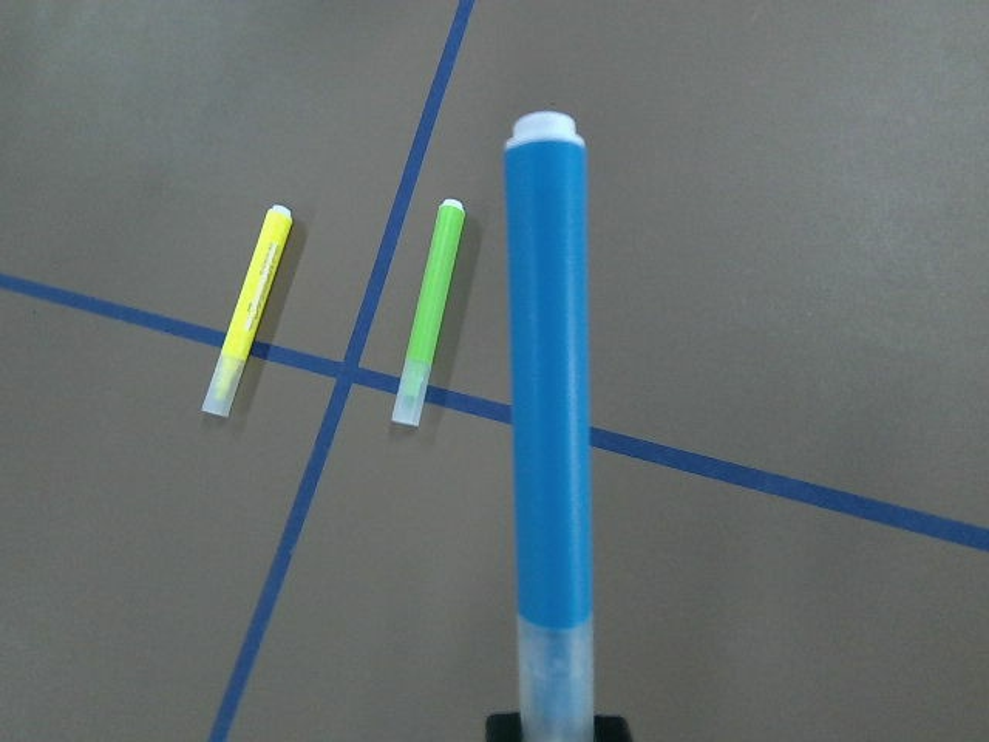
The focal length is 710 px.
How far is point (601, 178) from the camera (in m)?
0.403
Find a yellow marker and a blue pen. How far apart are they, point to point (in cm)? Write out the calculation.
Yellow marker: at (235, 351), depth ≈ 41.5 cm
Blue pen: at (544, 150), depth ≈ 11.7 cm
Offset in the image plane ≈ 16.1 cm
Depth offset = 41.5 - 11.7 = 29.8 cm
Straight-line distance = √(offset in the image plane² + depth offset²) = √(16.1² + 29.8²) = 33.9 cm
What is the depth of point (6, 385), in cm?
46.3
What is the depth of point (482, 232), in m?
0.412
